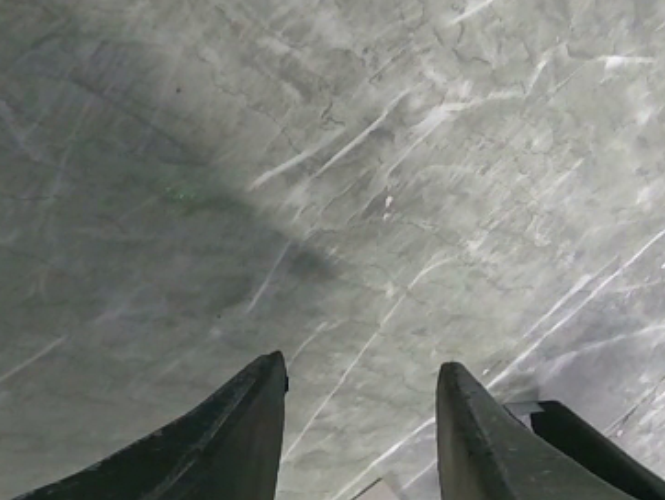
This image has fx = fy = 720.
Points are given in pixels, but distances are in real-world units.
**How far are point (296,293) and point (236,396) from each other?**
6.3 centimetres

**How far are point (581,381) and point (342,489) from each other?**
12.3 centimetres

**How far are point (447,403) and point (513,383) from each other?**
16.4 centimetres

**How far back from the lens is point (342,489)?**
24.5 centimetres

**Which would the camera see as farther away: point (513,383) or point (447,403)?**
Point (513,383)

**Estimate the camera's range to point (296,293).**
17.9 centimetres

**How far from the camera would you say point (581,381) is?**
30.4 centimetres

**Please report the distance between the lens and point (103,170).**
13.5 centimetres

